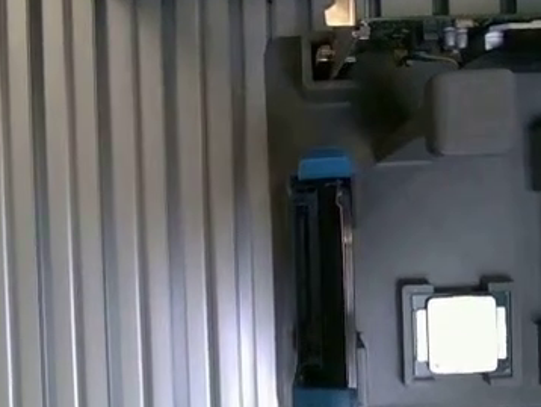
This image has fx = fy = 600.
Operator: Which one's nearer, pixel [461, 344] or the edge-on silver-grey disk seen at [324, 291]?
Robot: the edge-on silver-grey disk seen at [324, 291]
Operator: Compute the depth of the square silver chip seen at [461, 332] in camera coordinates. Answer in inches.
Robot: 13in
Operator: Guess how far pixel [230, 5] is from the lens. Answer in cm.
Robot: 35cm
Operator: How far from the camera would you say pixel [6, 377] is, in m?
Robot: 0.35m
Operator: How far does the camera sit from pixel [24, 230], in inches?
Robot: 14in
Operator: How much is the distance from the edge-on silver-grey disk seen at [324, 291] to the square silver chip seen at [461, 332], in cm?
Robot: 17cm
